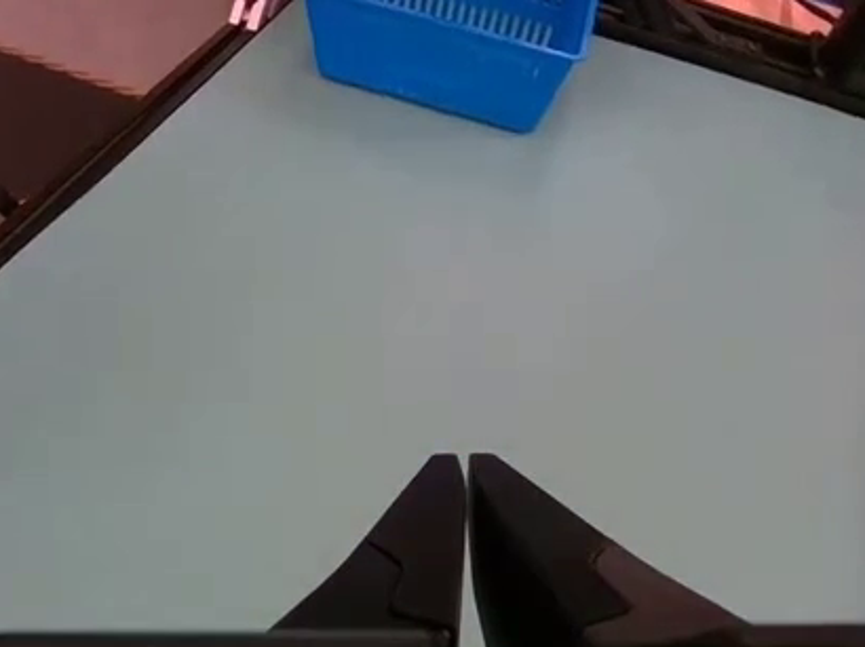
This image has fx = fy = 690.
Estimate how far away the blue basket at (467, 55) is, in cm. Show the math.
True size ≈ 13.5 cm
Edges: (319, 66), (570, 66)
Apparent size = 570 - 319 = 251 px
Depth = focal length × true size / apparent size = 690 × 13.5 / 251 = 37.1 cm
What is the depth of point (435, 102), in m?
0.37
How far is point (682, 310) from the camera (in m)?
0.32
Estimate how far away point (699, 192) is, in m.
0.38
